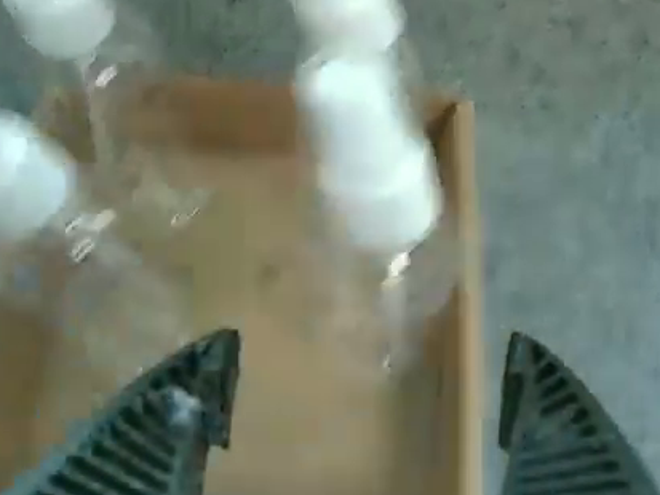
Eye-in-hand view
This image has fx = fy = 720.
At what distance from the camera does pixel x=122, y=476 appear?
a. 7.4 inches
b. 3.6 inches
b
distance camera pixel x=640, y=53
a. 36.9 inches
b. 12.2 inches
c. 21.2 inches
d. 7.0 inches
b
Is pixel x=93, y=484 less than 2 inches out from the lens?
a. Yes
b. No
b
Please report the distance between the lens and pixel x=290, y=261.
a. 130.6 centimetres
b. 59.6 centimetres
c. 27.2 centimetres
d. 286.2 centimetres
c
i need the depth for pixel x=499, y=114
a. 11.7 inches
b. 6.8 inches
a
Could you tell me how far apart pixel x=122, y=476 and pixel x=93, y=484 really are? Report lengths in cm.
0.4 centimetres
